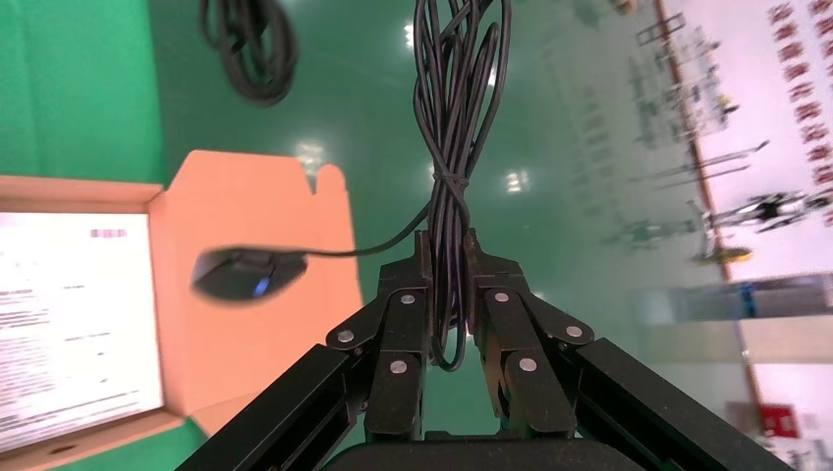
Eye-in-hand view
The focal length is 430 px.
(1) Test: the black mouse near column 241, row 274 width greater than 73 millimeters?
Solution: No
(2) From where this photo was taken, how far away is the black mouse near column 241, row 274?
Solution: That's 46.7 centimeters.
